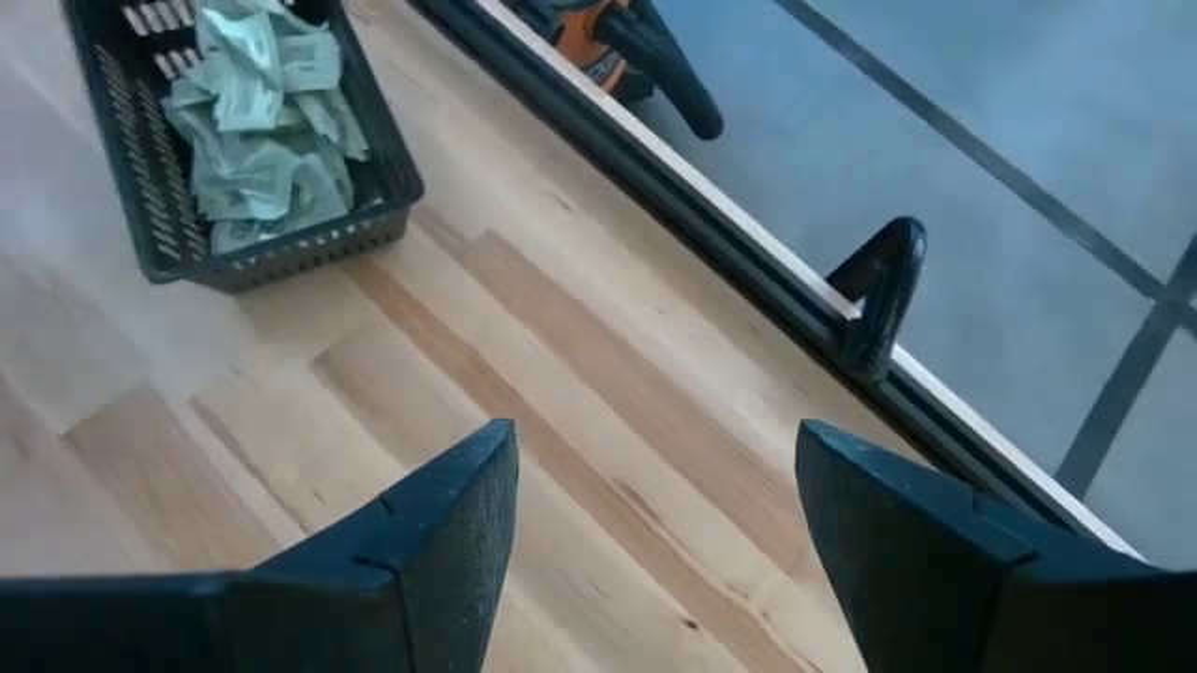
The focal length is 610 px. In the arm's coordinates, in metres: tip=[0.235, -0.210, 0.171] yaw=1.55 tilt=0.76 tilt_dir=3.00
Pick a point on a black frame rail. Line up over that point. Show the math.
Black frame rail: at (833, 337)
Where the gripper would land: (586, 531)
Error right in the picture ≈ 0.125 m
Error up in the picture ≈ 0.098 m
Picture right, in the arm's axes = (cos(yaw), sin(yaw)) = (cos(1.55), sin(1.55)) = (0.021, 1.000)
Picture up, in the arm's axes = (-sin(yaw), cos(yaw)) = (-1.000, 0.021)
Move = error right × picture right + error up × picture up = 0.125 × (0.021, 1.000) + 0.098 × (-1.000, 0.021) = (-0.095, 0.127) m
Goal = tip + move = (0.235, -0.210) + (-0.095, 0.127) = (0.140, -0.083) m
Length of the move = √((-0.095)² + 0.127²) = 0.159 m
Lined up already (within 0.02 m)? 0.159 ≥ 0.02, so no
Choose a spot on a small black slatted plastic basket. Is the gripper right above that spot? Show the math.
Small black slatted plastic basket: at (135, 34)
Where the gripper would land: (586, 531)
Error right in the picture ≈ -0.228 m
Error up in the picture ≈ 0.220 m
Picture right, in the arm's axes = (cos(yaw), sin(yaw)) = (cos(1.55), sin(1.55)) = (0.021, 1.000)
Picture up, in the arm's axes = (-sin(yaw), cos(yaw)) = (-1.000, 0.021)
Move = error right × picture right + error up × picture up = -0.228 × (0.021, 1.000) + 0.220 × (-1.000, 0.021) = (-0.225, -0.223) m
Goal = tip + move = (0.235, -0.210) + (-0.225, -0.223) = (0.010, -0.433) m
Length of the move = √((-0.225)² + (-0.223)²) = 0.317 m
Lined up (within 0.02 m)? 0.317 ≥ 0.02, so no
